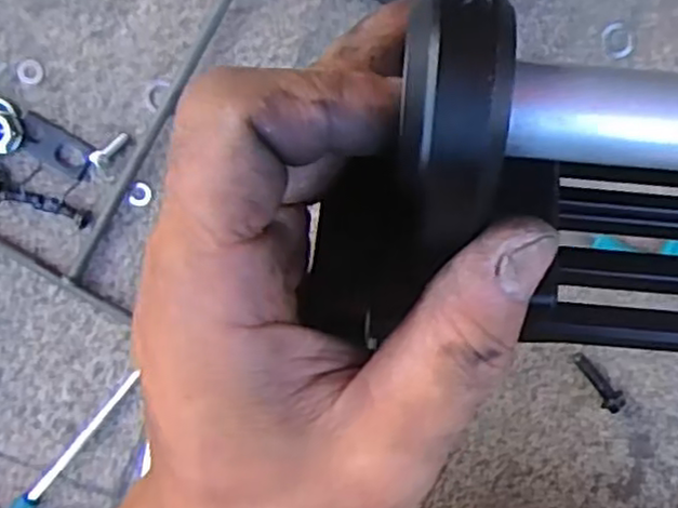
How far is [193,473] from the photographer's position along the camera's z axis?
0.152 m

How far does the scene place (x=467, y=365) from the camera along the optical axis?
0.487 feet

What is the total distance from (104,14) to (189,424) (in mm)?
436

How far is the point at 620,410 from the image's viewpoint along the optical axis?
1.707 ft

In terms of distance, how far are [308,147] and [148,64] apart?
412mm

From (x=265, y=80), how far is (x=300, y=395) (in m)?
0.061

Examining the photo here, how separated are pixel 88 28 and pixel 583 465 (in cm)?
45.4

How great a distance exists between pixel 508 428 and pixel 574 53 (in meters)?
0.268

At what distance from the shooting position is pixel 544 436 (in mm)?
524

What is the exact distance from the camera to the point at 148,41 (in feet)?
1.710

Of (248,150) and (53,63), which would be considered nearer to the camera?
(248,150)

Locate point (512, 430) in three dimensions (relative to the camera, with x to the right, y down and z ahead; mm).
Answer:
(126, 127, 525)

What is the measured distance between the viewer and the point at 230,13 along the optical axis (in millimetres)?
514

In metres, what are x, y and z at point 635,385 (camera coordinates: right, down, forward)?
(0.216, 0.095, 0.521)

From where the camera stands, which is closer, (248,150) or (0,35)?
(248,150)

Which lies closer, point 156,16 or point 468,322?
point 468,322

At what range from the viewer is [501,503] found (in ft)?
1.719

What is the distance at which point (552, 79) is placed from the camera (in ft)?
0.469

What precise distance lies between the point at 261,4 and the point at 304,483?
1.396ft

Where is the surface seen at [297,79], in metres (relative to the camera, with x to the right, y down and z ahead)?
(-0.007, -0.032, 0.142)

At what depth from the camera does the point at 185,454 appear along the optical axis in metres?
0.151
